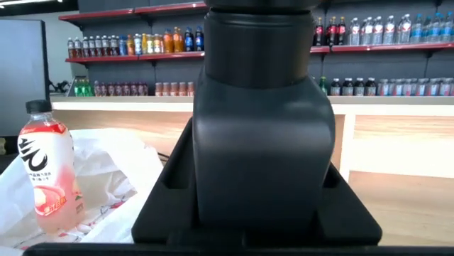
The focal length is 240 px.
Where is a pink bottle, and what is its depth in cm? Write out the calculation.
Position in the image: (49, 177)
Edge pixels: (36, 112), (68, 230)
Size in pixels = √((68 - 36)² + (230 - 112)²) = 122 px
True size ≈ 19.2 cm
Distance from the camera = focal length × true size / size in pixels = 240 × 19.2 / 122 = 37.8 cm
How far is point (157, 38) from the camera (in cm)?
181.7
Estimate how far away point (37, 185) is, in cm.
34.7
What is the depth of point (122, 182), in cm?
48.3
